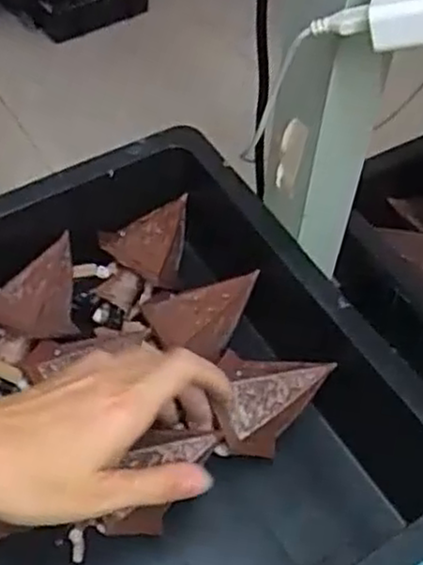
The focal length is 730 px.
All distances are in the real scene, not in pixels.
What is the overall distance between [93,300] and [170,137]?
12.1 centimetres

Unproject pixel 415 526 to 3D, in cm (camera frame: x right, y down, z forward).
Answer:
(9.9, 11.8, 34.8)

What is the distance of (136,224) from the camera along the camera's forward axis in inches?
19.80

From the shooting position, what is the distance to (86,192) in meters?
0.476

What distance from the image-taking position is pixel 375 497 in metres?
0.444

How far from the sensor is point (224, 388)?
40.3 centimetres

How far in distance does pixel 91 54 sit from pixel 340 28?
5.176 ft

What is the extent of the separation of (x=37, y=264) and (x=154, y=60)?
56.90 inches

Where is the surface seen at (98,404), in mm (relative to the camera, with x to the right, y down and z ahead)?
(-54, 59, 359)

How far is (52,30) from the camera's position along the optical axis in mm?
1765

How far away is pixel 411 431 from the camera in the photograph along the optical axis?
609mm

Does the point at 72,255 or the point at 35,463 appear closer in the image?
the point at 35,463

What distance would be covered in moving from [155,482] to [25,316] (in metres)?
0.151

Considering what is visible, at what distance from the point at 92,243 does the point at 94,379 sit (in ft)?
0.476

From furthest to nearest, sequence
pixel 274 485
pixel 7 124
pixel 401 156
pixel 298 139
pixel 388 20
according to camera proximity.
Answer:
pixel 7 124
pixel 401 156
pixel 274 485
pixel 298 139
pixel 388 20

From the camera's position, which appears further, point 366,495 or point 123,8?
point 123,8

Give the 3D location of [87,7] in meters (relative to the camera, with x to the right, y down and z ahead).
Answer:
(-0.284, -0.635, 1.721)

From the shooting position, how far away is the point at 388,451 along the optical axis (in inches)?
24.46

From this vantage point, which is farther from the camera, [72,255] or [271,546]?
[72,255]

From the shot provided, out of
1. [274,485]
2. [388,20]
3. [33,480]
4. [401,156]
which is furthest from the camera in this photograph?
[401,156]

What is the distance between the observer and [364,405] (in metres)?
0.622

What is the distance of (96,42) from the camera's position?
1.785 meters

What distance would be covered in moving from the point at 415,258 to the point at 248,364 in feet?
0.523
